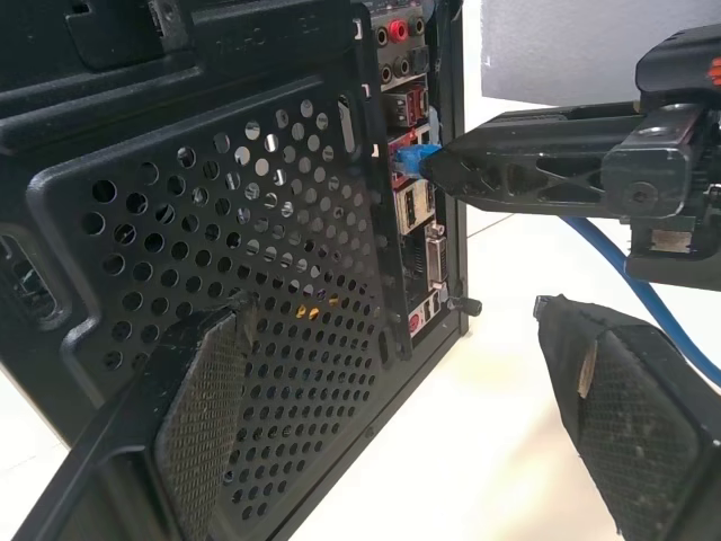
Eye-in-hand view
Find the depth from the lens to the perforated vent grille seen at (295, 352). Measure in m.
~0.159 m

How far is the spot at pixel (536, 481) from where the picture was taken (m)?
~0.188 m

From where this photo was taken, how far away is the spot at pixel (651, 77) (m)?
~0.101 m

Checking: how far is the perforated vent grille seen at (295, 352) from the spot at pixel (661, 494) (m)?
~0.118 m

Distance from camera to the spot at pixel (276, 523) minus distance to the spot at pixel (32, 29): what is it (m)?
~0.088 m

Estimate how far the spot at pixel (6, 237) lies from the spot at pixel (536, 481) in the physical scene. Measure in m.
~0.202 m

